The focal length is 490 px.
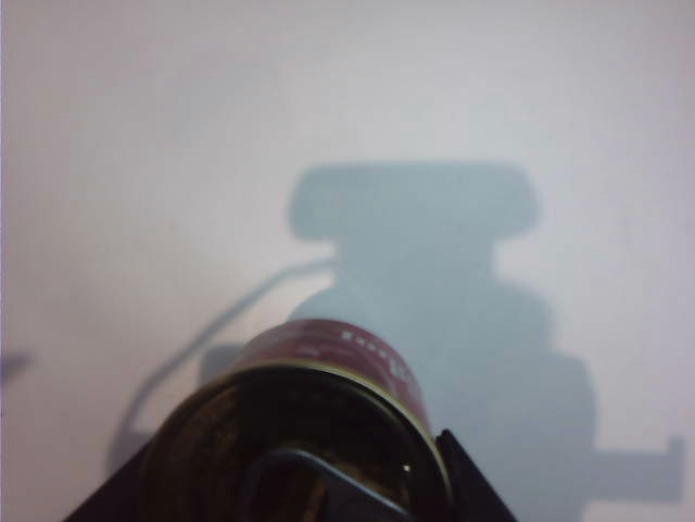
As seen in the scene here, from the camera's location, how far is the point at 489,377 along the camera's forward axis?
0.554 feet

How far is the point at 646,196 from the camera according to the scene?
17.1cm

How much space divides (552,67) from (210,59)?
0.127 meters

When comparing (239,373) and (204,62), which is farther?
(204,62)

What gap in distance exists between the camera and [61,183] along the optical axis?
0.626 feet

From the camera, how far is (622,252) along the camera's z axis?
0.556ft

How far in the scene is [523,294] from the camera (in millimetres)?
171

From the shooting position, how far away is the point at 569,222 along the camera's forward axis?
172 millimetres

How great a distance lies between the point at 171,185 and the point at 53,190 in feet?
0.153

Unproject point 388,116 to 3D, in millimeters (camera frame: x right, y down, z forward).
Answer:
(13, -52, 182)

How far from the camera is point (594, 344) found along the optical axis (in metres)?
0.167

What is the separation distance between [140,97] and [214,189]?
48 mm

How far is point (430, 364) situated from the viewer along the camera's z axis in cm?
17.1

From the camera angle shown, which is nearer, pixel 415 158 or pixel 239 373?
pixel 239 373

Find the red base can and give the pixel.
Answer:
(348, 351)

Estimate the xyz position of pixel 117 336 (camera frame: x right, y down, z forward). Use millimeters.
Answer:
(-87, 28, 182)

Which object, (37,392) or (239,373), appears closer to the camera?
(239,373)

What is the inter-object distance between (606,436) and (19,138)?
0.241 m
